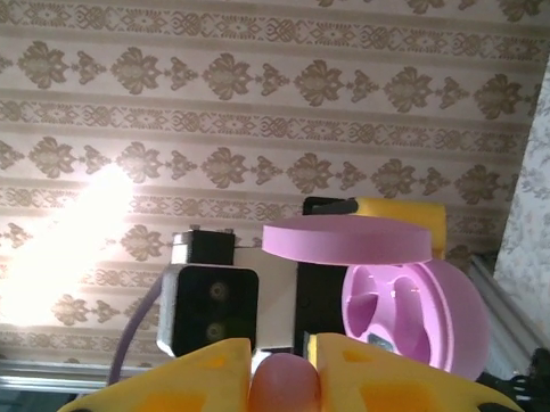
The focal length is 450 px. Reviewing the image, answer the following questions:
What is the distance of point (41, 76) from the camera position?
2.149 feet

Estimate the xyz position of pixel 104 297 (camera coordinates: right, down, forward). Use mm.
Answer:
(-305, 163, 801)

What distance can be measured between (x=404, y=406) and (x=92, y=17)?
68.9cm

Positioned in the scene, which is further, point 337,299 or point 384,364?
point 337,299

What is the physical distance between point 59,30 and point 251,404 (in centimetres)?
69.1

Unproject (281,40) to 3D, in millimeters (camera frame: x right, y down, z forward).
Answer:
(10, -240, 634)

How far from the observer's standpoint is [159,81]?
656mm

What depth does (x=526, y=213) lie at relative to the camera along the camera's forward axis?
1.990 ft

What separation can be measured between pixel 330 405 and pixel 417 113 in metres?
0.66

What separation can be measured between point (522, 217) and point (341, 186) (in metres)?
0.26

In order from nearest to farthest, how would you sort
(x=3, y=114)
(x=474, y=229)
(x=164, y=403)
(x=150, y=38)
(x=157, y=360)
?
(x=164, y=403) → (x=150, y=38) → (x=3, y=114) → (x=474, y=229) → (x=157, y=360)

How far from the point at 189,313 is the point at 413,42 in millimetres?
573

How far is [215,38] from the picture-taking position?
633 millimetres

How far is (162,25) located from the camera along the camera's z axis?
627 mm

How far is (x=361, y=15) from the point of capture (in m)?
0.62

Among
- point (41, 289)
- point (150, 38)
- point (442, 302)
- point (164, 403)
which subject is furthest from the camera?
point (41, 289)

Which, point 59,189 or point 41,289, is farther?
point 41,289

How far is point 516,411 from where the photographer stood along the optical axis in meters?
0.06

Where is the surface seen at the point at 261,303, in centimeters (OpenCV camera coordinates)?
(-0.6, 4.6, 21.5)

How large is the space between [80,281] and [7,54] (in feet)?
1.28

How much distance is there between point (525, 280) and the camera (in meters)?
0.60

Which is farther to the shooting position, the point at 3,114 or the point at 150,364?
the point at 150,364

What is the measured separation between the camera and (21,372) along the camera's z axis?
84.2 centimetres
